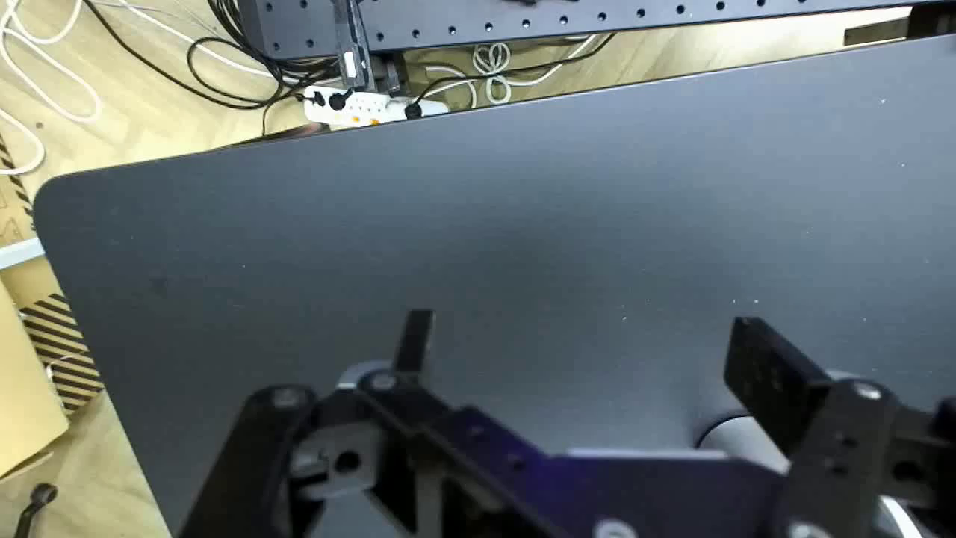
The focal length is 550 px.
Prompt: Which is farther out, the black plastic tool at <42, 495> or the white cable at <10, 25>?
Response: The black plastic tool.

